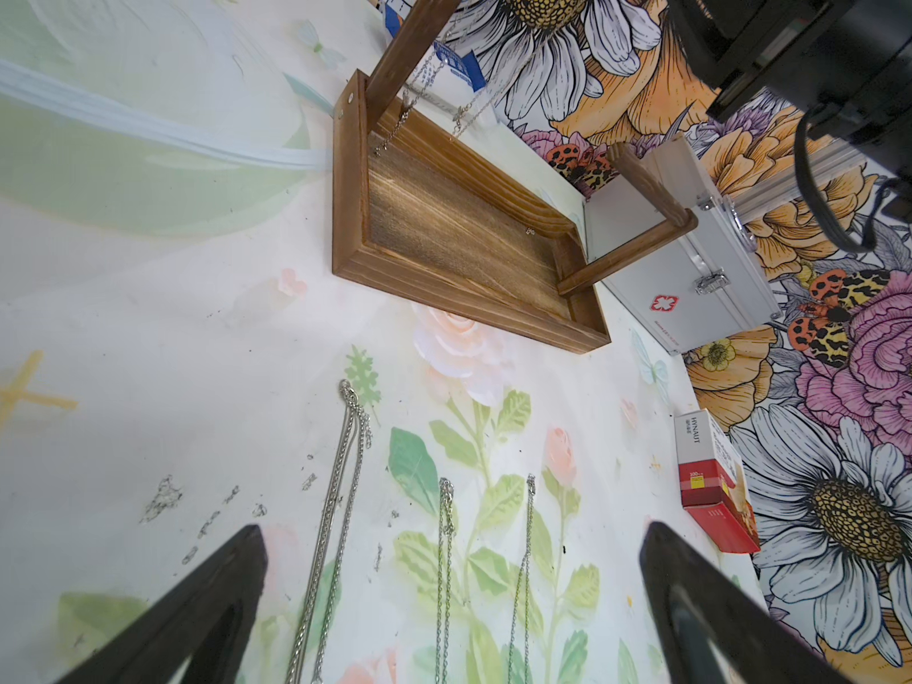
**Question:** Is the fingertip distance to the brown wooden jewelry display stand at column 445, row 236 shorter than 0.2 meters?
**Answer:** No

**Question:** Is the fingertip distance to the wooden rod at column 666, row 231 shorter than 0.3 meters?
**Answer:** No

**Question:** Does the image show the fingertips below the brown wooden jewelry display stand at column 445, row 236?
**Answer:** Yes

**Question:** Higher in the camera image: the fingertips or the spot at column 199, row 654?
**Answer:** The fingertips

